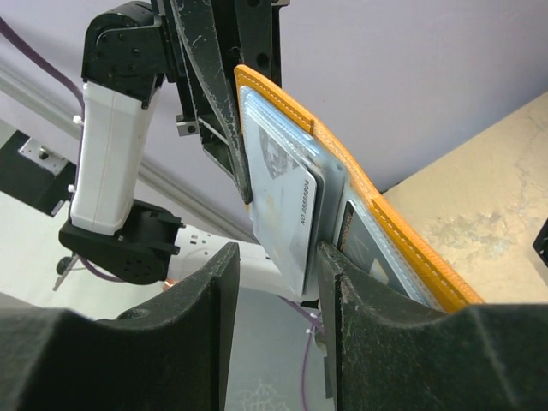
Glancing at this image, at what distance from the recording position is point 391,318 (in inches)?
2.60

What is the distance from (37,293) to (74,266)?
1637 millimetres

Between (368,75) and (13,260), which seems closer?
(368,75)

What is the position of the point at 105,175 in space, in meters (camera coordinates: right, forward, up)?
(-0.185, 0.355, 0.036)

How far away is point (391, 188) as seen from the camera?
2.288 feet

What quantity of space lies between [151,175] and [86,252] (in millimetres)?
355

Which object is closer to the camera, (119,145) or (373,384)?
(373,384)

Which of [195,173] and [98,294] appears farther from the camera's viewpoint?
[98,294]

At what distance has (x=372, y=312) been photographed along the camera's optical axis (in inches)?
2.75

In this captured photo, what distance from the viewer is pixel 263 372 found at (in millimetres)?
670

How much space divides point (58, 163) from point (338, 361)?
4.001 feet

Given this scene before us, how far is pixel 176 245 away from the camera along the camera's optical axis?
17.22 inches

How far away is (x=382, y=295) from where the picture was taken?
3.32 inches

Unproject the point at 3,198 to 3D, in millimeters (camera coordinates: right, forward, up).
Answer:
(-1998, 2404, 86)

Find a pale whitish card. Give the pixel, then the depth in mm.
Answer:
(287, 218), 160 mm

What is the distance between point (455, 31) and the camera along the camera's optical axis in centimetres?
52.7

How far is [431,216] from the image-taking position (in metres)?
0.581

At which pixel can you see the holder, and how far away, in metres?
[390,226], 0.105 metres

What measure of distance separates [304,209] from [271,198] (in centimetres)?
3.4
